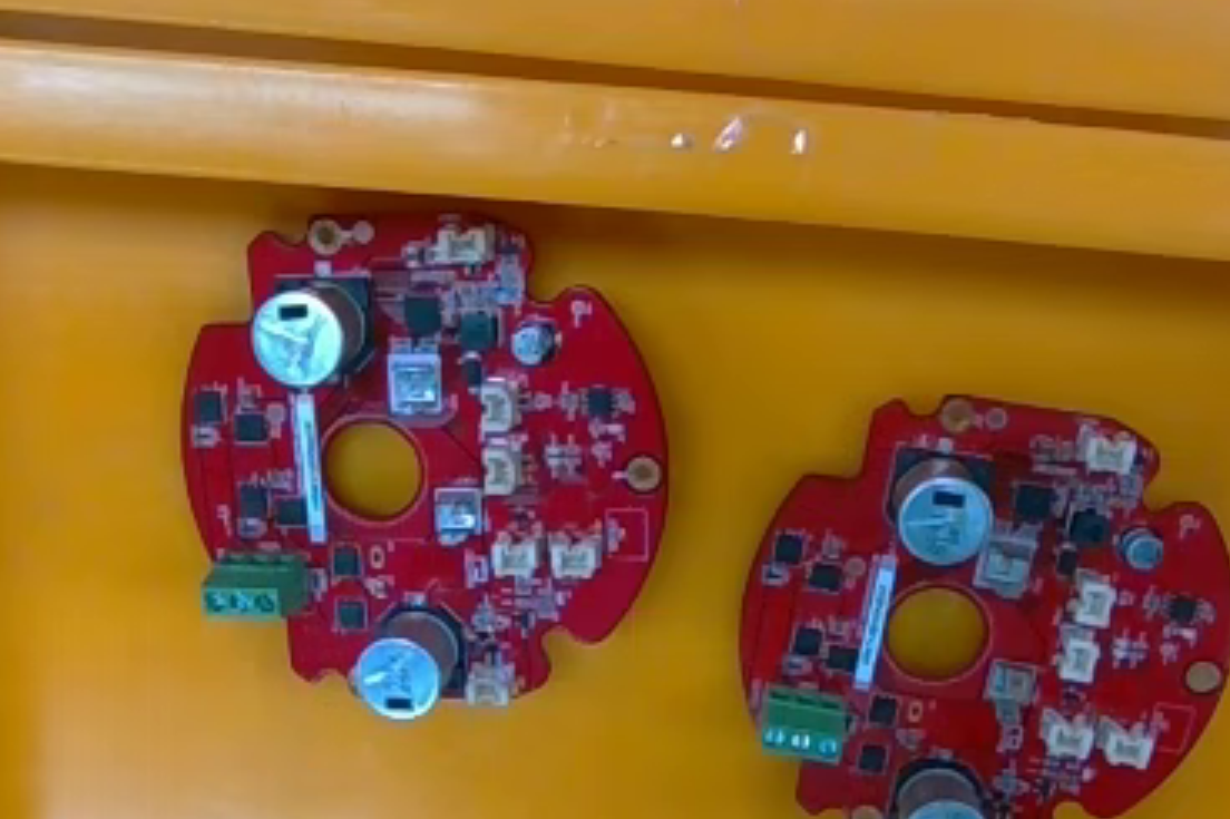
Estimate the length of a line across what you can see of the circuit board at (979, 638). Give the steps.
Real size ≈ 9.3 cm
Opposite edges: (743, 604), (1229, 674)
Size in pixels = √((1229 - 743)² + (674 - 604)²) = 491 px
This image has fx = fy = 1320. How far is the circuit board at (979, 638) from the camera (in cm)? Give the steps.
Distance from the camera = focal length × real size / size in pixels = 1320 × 9.3 / 491 = 25.0 cm
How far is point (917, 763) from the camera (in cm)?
26.1
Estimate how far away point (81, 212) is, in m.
0.236
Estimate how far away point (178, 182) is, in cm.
23.4
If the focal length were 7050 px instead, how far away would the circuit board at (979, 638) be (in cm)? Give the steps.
Distance from the camera = focal length × real size / size in pixels = 7050 × 9.3 / 491 = 133.5 cm
